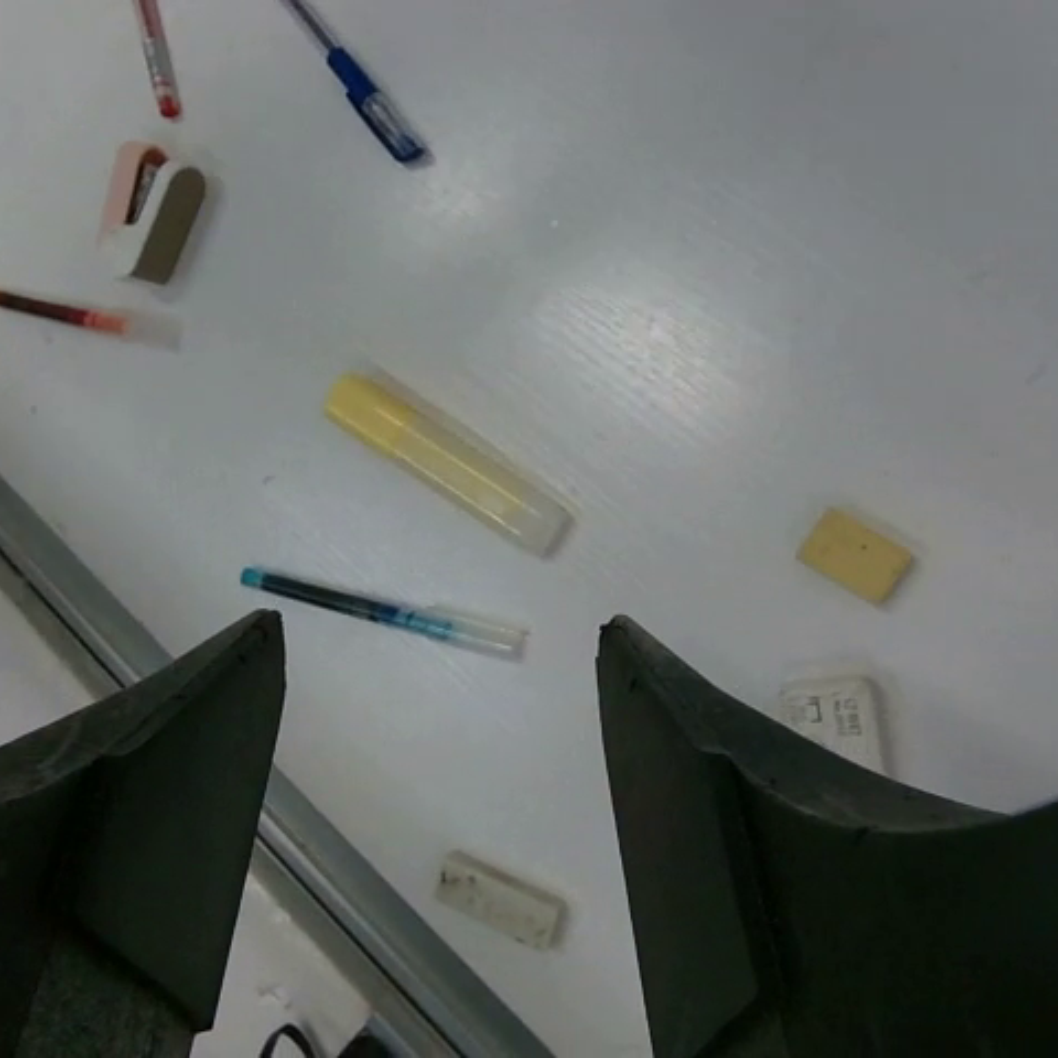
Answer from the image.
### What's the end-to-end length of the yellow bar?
approx. 11.9 centimeters

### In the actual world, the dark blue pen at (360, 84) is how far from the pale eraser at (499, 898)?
approx. 35.5 centimeters

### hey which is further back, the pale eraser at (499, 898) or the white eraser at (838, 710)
the pale eraser

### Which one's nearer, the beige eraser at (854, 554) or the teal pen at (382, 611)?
the beige eraser

